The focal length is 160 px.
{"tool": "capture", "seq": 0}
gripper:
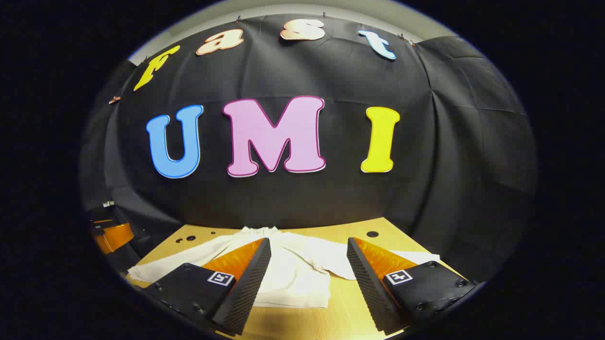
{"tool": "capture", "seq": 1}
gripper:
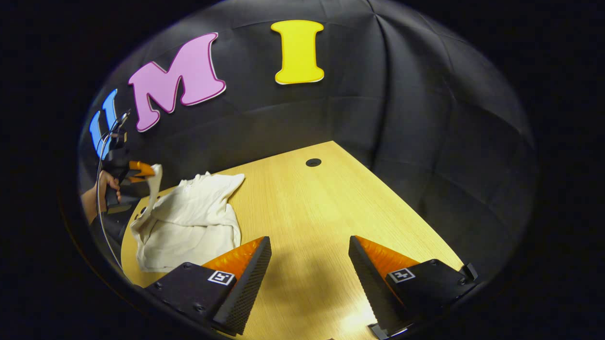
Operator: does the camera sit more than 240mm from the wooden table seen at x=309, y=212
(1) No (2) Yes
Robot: 2
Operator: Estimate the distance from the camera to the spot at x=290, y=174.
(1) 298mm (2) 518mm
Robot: 2
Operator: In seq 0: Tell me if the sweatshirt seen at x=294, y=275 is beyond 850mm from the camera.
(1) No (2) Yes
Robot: 1
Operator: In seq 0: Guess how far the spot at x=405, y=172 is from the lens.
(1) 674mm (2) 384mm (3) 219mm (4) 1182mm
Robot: 1
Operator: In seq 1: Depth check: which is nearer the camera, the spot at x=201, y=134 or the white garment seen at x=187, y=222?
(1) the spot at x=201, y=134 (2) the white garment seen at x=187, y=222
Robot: 2
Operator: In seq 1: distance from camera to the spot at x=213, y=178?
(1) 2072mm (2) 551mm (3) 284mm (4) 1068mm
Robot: 2
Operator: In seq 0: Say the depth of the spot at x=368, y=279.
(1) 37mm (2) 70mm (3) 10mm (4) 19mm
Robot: 2
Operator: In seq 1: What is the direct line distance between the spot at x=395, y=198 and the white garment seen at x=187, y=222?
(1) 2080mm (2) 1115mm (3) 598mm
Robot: 3
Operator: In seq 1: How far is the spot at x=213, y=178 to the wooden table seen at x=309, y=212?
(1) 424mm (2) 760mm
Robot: 1
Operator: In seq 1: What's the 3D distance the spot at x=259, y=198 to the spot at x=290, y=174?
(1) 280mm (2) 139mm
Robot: 2
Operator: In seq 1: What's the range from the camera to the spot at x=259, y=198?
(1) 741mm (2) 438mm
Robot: 2
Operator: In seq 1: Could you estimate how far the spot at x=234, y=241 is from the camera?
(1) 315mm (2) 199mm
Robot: 1
